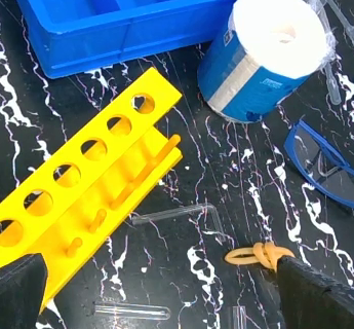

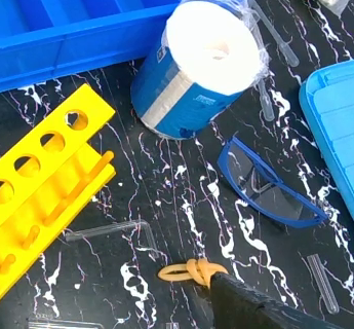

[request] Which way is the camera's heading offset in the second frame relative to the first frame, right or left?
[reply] right
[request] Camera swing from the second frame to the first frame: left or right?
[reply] left
